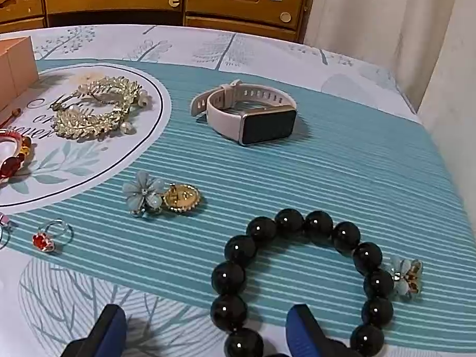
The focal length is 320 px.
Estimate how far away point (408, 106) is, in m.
0.283
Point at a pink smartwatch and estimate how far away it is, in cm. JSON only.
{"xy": [272, 121], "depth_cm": 19.8}
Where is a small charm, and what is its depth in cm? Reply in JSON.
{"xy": [407, 273], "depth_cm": 13.4}
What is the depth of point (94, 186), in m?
0.175
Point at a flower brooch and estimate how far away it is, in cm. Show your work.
Location: (147, 195)
Opposite edges: (122, 187), (192, 209)
Size in pixels = √((192 - 122)² + (209 - 187)²) = 73 px
Physical size ≈ 3.8 cm
Depth = focal length · physical size / size in pixels = 320 · 3.8 / 73 = 16.7 cm
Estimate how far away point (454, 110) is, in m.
0.206
